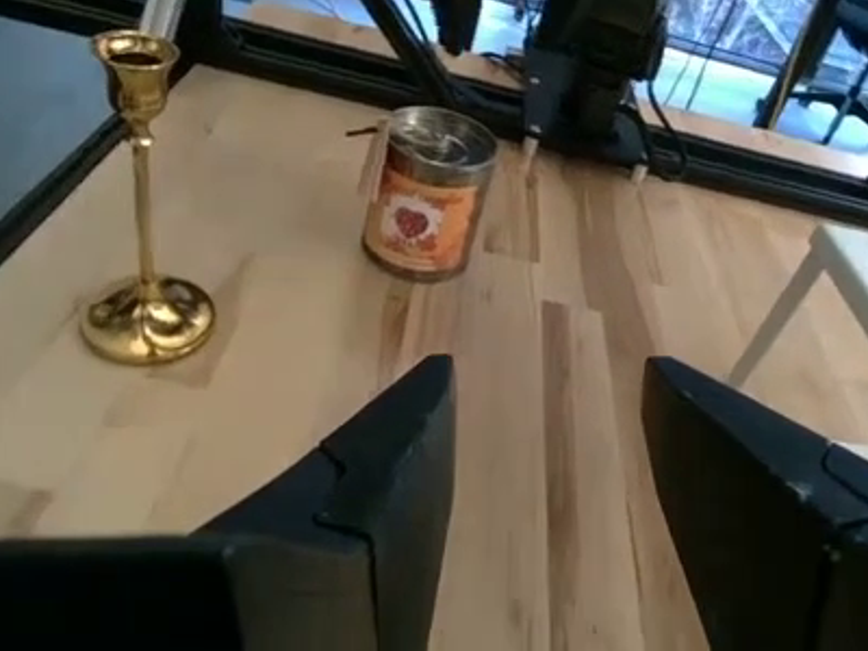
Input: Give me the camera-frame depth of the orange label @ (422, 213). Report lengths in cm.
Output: 43.8
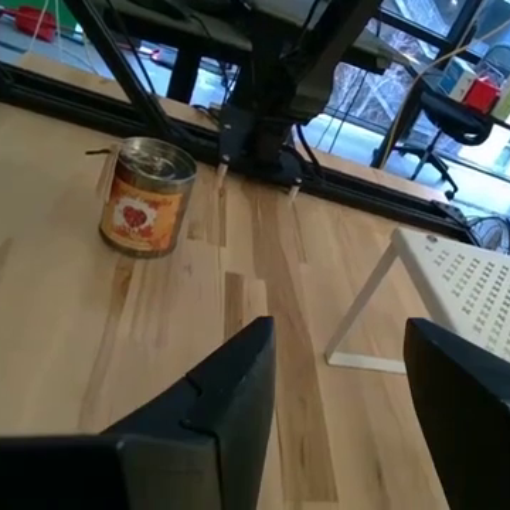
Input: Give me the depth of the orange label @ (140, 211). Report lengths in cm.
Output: 41.3
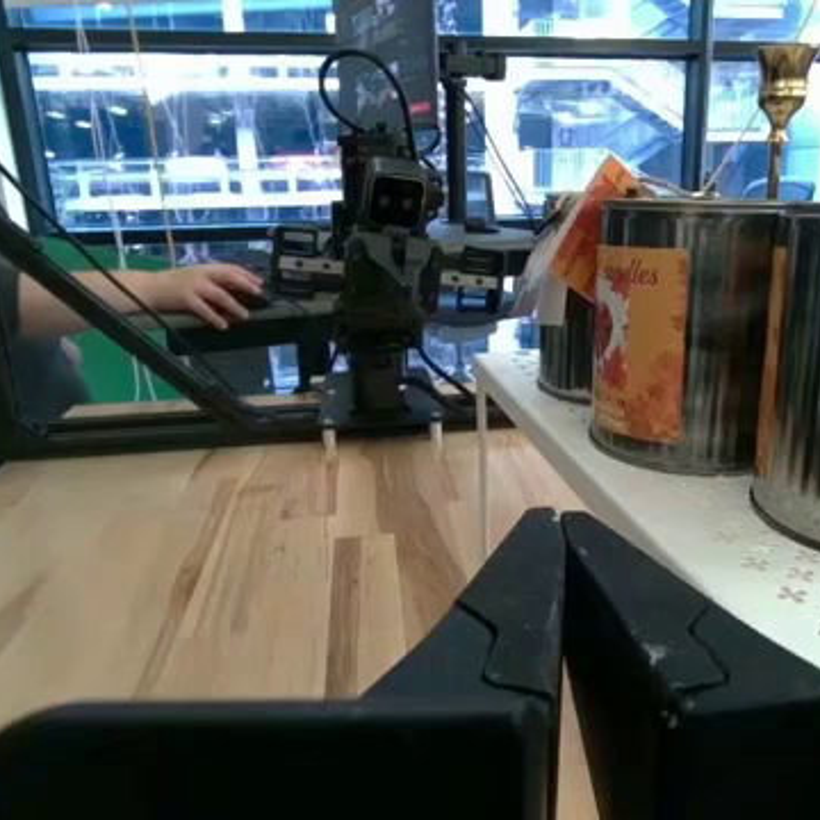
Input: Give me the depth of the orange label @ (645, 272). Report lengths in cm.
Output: 24.5
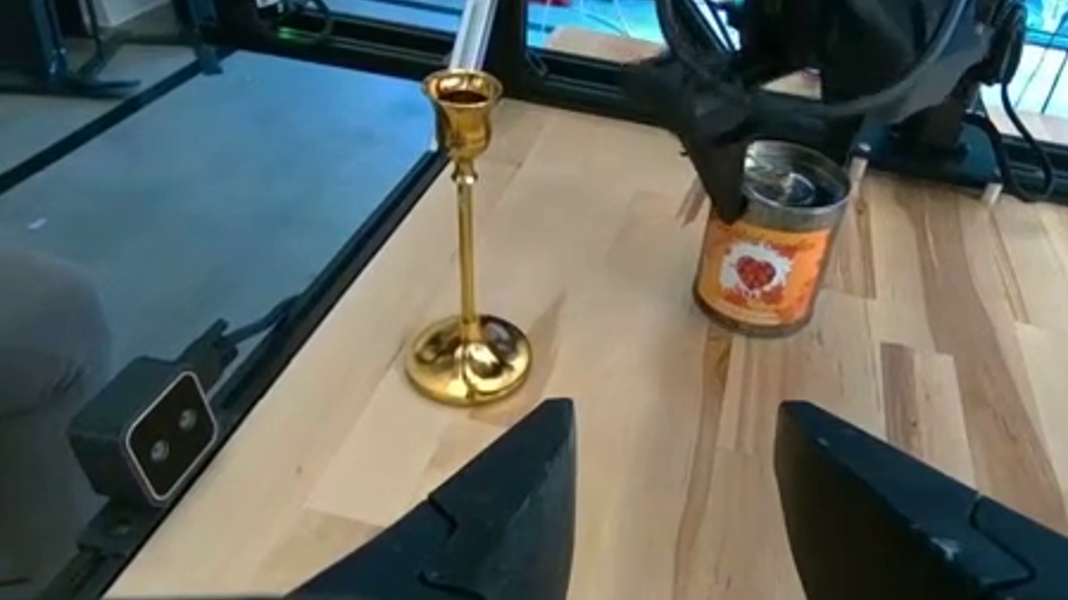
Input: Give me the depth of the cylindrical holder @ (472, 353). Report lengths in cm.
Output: 40.6
